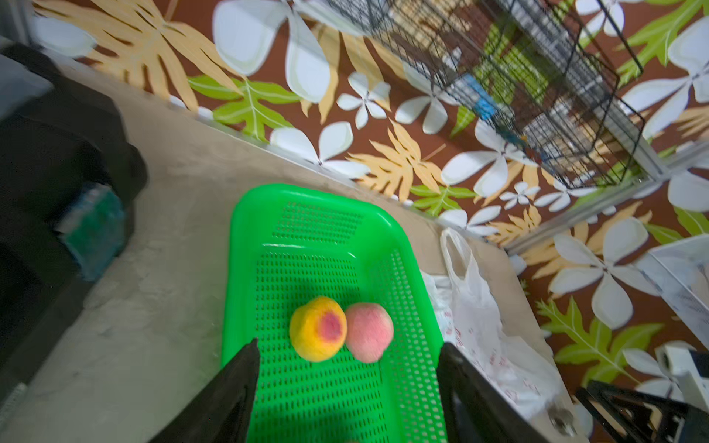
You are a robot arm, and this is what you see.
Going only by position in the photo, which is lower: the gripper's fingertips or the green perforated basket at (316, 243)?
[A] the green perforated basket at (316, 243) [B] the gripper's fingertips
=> B
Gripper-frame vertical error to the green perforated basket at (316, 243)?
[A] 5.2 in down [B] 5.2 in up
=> A
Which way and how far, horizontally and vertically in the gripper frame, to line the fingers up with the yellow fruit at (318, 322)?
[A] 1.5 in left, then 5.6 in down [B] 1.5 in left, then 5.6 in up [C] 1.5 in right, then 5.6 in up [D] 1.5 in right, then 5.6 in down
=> A
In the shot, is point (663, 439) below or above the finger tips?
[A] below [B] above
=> A
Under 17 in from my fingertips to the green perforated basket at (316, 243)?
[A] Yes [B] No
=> A
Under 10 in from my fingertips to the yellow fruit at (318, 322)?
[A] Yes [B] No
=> A
